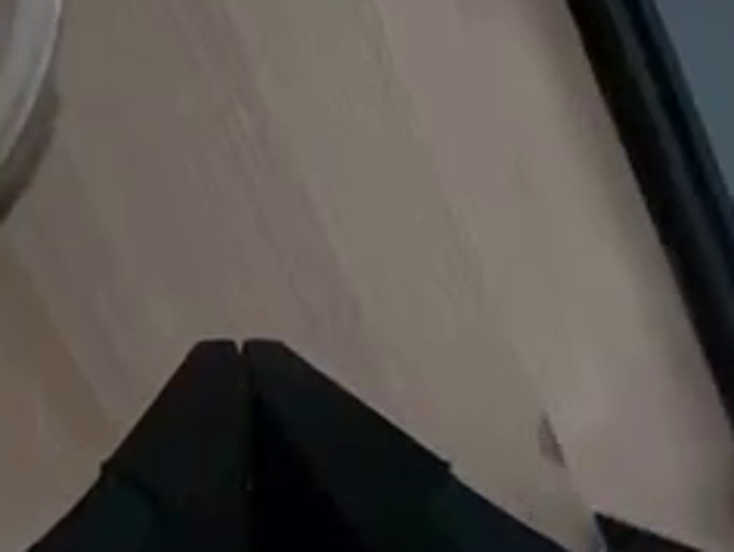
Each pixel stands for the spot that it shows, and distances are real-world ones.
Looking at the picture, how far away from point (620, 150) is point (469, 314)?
0.21 metres

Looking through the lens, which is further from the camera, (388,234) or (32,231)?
(388,234)

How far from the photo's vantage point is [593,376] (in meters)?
0.39

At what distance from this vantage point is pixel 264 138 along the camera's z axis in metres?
0.19

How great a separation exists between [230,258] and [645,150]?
0.25 m

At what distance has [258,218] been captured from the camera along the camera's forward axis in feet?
0.62

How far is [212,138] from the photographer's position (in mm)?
184

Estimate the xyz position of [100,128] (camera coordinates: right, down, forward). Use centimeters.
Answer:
(-4.8, -2.6, 17.6)

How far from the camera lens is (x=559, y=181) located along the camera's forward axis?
389mm

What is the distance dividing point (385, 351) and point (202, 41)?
0.223 ft

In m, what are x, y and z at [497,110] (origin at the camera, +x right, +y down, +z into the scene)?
(0.045, -0.060, 0.379)

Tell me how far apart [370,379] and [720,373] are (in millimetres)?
251

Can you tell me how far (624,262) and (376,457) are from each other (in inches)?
13.11

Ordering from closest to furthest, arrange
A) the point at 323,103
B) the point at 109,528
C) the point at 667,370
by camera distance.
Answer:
the point at 109,528, the point at 323,103, the point at 667,370

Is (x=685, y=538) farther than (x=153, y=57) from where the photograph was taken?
Yes

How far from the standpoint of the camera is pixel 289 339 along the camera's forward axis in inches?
7.52

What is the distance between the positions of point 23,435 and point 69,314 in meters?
0.02

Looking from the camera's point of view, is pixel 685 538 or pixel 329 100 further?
pixel 685 538

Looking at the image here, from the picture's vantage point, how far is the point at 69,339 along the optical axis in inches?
6.86

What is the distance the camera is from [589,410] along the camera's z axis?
15.48 inches

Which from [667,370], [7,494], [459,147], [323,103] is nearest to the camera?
[7,494]

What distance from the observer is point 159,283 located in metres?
0.18

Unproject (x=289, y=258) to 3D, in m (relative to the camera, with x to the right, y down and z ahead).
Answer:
(-0.015, -0.003, 0.191)
